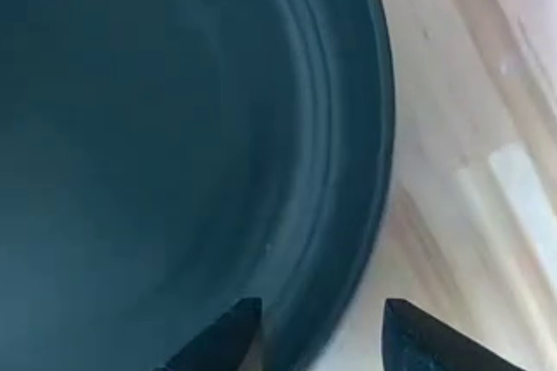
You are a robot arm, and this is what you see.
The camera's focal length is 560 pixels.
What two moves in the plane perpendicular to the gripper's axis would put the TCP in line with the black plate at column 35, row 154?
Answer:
left: 0.080 metres; up: 0.021 metres
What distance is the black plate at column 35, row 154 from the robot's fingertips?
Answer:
around 0.102 metres
